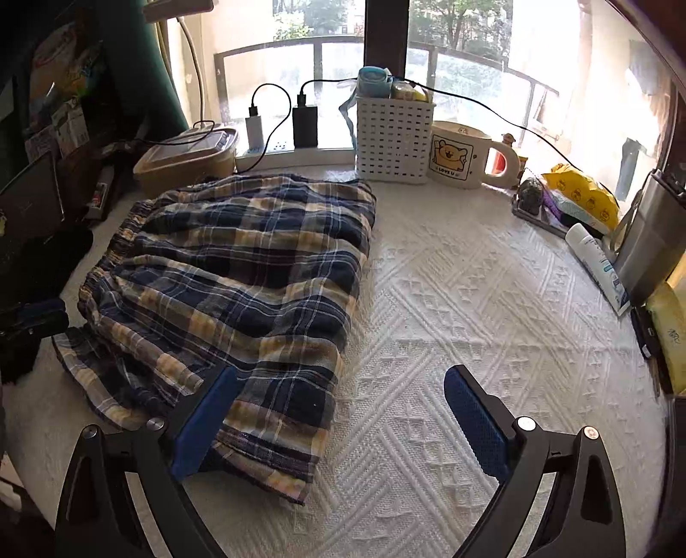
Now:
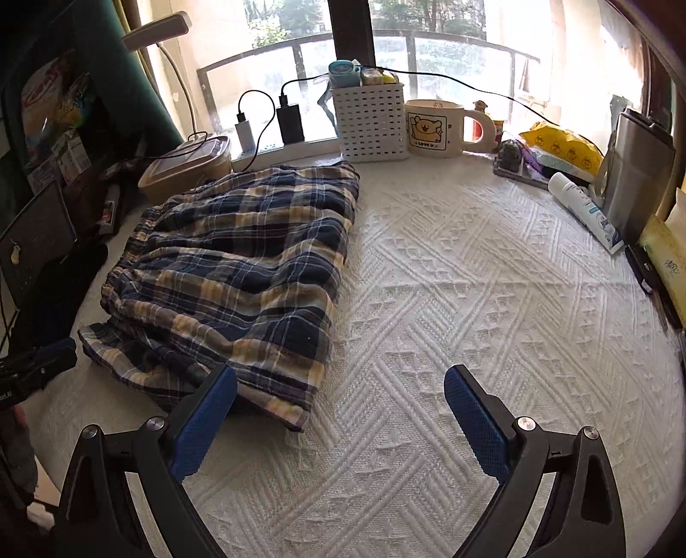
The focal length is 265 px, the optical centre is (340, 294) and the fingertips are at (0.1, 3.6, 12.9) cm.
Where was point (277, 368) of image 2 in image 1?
[279, 439]
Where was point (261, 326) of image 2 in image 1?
[260, 383]
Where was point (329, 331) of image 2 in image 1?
[335, 390]
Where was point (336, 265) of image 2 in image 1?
[348, 311]
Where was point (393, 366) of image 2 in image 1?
[401, 433]
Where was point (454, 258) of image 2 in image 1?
[471, 312]
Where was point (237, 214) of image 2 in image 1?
[237, 230]
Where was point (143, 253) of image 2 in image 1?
[128, 256]
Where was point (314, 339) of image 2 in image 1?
[320, 405]
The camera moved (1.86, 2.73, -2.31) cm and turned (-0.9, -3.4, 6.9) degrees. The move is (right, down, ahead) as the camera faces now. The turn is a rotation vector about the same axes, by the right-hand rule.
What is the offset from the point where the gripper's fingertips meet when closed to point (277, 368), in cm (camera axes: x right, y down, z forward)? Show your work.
Same point in image 1: (279, 439)
Lens distortion: too large to triangulate
Estimated depth: about 12.7 cm
Right of the camera: about -3.2 cm
Down from the camera: about 3.7 cm
Offset = (right, down, depth) - fingertips = (-3.2, 3.7, 12.7) - (0.1, 3.6, 12.9) = (-3.3, 0.1, -0.2) cm
Would the fingertips close on that exact spot? maybe
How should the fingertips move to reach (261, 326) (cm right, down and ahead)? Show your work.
Same point in image 1: (260, 383)
Lens distortion: too large to triangulate
Estimated depth: about 14.6 cm
Right of the camera: about -4.5 cm
Down from the camera: about 1.9 cm
Offset = (right, down, depth) - fingertips = (-4.5, 1.9, 14.6) - (0.1, 3.6, 12.9) = (-4.6, -1.7, 1.7) cm
Would the fingertips close on that exact spot? no
